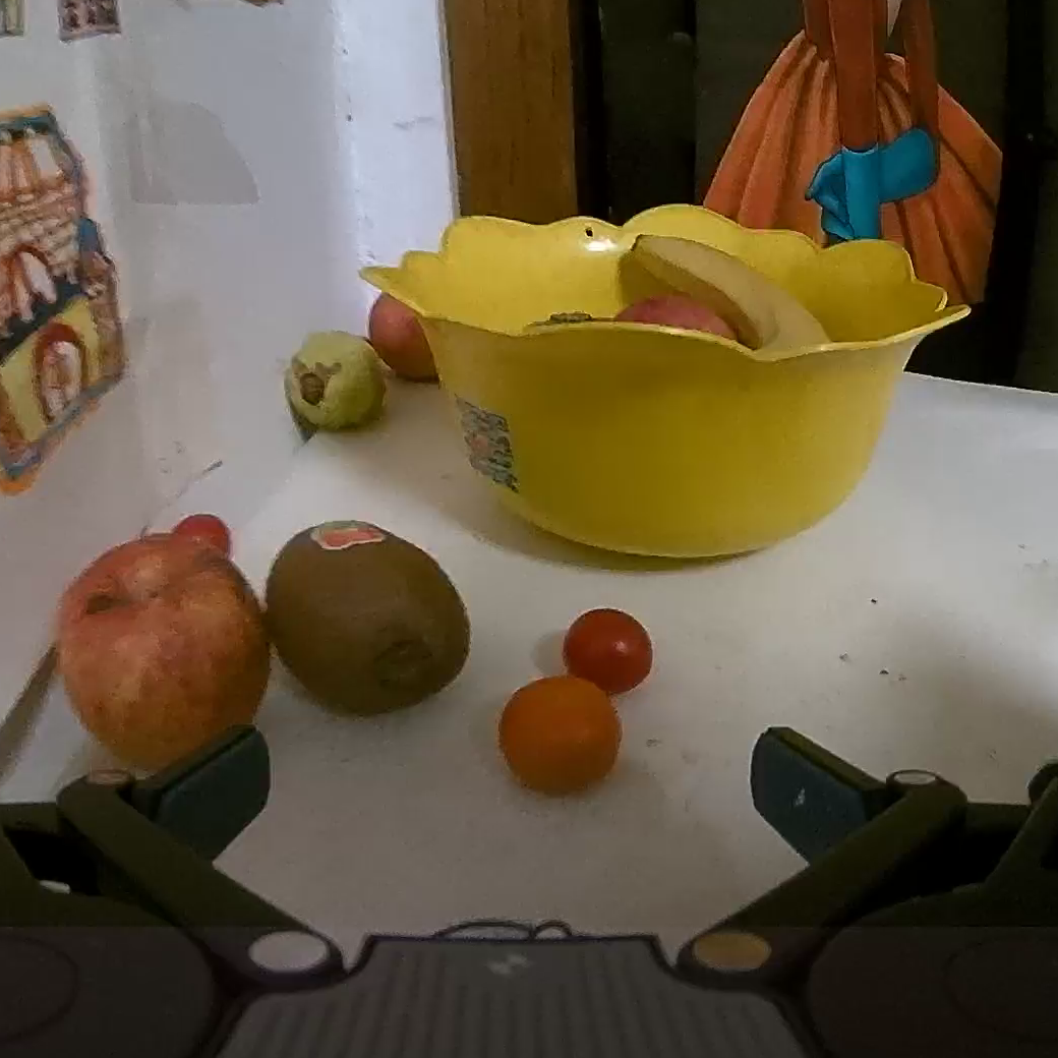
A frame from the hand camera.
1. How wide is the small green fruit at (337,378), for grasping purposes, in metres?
0.052 m
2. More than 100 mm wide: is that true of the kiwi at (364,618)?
no
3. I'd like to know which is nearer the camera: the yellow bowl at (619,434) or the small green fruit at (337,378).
the yellow bowl
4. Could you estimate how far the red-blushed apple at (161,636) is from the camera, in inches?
6.9 in
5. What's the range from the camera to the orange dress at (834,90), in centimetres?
68.2 cm
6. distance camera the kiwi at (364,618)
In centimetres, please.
19.6 cm
